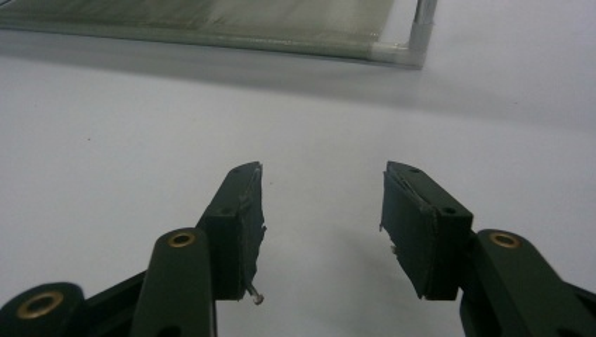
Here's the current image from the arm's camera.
(1) How far does the spot at <308, 80> lie from the point of view of this shot, in centimeters? Roughly is fine.
Solution: 20 cm.
(2) How far does the spot at <130, 145> lie from the point of view of this shot, in centimeters? Roughly is fine.
Solution: 18 cm.
(3) How far does the spot at <463, 312> lie from the point of view of this shot, in centimeters? Roughly is fine.
Solution: 7 cm.
(4) How far does the spot at <420, 58> lie from the point of view of this shot, in centimeters? Roughly is fine.
Solution: 19 cm.
(5) How far does the spot at <170, 157> lie from the point of view of this shot, in centimeters? Roughly is fine.
Solution: 17 cm.
